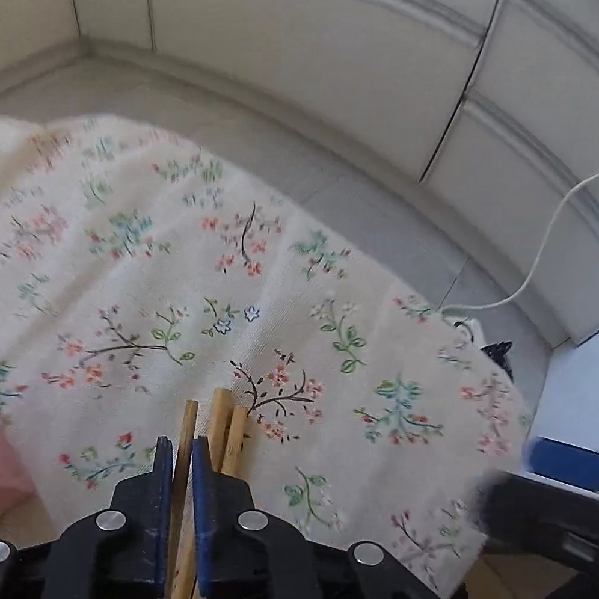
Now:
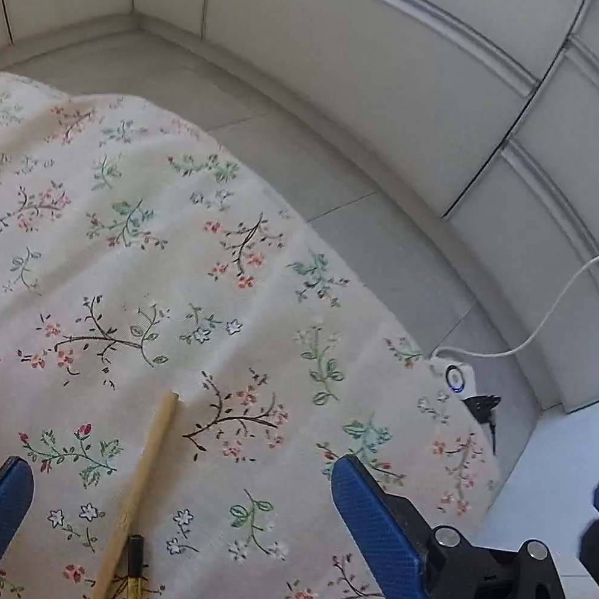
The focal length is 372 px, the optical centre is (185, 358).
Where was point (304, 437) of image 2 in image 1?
[341, 406]
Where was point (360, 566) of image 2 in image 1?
[420, 520]
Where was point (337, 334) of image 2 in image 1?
[350, 303]
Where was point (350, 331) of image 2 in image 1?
[361, 298]
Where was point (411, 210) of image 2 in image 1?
[387, 181]
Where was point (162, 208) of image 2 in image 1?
[158, 214]
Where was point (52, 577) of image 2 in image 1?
hidden
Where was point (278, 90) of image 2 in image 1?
[236, 89]
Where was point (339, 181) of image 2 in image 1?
[313, 166]
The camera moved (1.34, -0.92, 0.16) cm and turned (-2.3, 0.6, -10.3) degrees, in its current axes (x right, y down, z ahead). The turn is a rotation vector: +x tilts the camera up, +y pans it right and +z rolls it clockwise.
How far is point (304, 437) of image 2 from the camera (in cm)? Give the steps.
In image 1: (341, 406)
Lens distortion: too large to triangulate
Depth by eye ≈ 18.9 cm
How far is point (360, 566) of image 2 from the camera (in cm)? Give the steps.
In image 1: (420, 520)
Lens distortion: too large to triangulate
Depth by eye ≈ 16.2 cm
